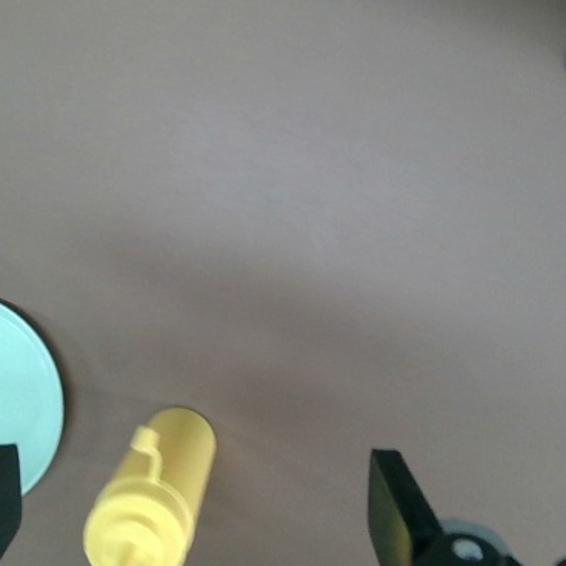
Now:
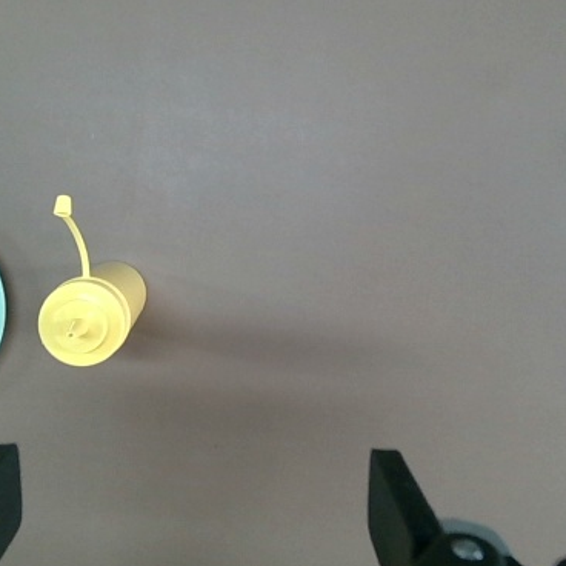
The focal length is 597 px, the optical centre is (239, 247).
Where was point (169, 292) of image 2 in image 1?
[241, 457]
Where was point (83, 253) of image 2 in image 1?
[156, 461]
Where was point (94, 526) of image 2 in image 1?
out of view
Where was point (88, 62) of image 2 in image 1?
[212, 185]
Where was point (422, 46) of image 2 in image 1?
out of view
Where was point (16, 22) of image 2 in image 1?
[145, 123]
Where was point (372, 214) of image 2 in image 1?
[494, 432]
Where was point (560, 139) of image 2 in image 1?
out of view
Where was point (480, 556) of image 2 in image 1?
on the gripper
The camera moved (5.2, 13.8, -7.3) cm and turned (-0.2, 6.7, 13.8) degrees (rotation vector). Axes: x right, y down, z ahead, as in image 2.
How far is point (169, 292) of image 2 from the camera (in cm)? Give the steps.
Match in image 1: (241, 457)
Lens distortion: small
Without the rotation = (241, 457) rotated by (0.2, -6.7, -13.8) degrees = (222, 457)
Disparity in y = 457 - 292 = 165 px
Pixels from centre = 457 - 247 = 210 px
Depth = (focal length · move down - pixels from centre · move ahead) / disparity = (597 · 13.8 - 210 · (-7.3)) / 165 = (8238.6 - (-1533)) / 165 = 9771.6 / 165 = 59.2 cm
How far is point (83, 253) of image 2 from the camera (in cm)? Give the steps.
Match in image 1: (156, 461)
Lens distortion: small
Without the rotation = (156, 461) rotated by (0.2, -6.7, -13.8) degrees = (139, 485)
Disparity in y = 485 - 253 = 232 px
Pixels from centre = 485 - 247 = 238 px
Depth = (focal length · move down - pixels from centre · move ahead) / disparity = (597 · 13.8 - 238 · (-7.3)) / 232 = (8238.6 - (-1737.4)) / 232 = 9976 / 232 = 43.0 cm
